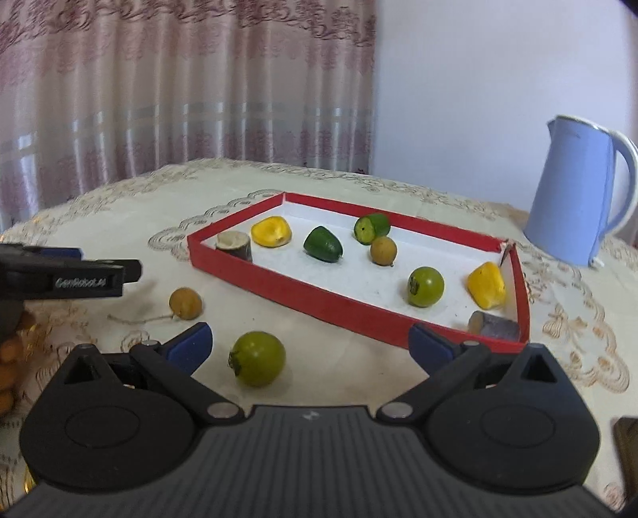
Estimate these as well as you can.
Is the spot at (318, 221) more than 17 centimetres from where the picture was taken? Yes.
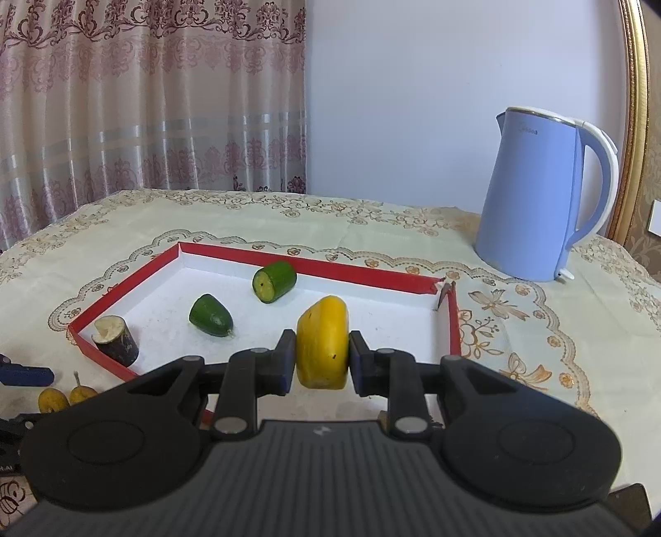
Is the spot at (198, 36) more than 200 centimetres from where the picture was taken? No.
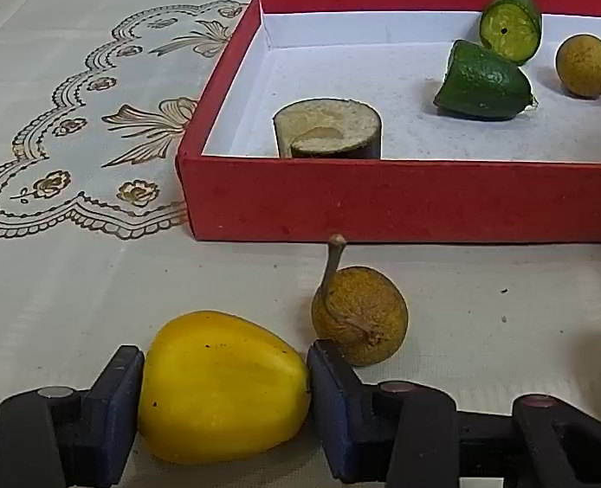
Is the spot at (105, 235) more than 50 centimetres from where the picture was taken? No.
